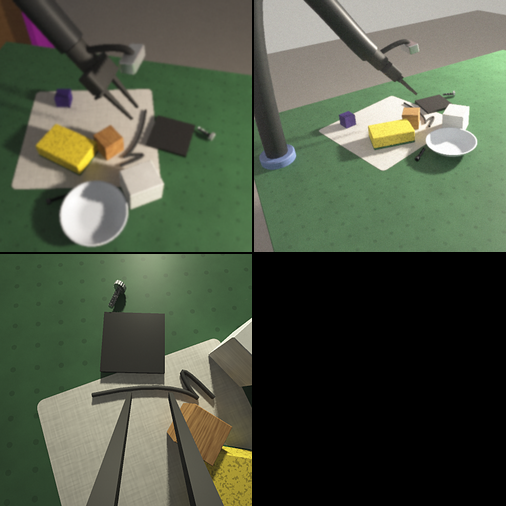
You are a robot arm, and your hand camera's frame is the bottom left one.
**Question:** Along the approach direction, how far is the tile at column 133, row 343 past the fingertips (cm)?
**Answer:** For the fingertips to be even with the tile at column 133, row 343, the arm must advance 10.0 cm.

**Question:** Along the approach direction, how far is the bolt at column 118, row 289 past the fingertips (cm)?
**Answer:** For the fingertips to be even with the bolt at column 118, row 289, the arm must advance 15.3 cm.

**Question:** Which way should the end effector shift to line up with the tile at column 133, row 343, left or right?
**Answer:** To center on the tile at column 133, row 343, the arm must translate left.

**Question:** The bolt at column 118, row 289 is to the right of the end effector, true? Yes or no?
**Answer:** no

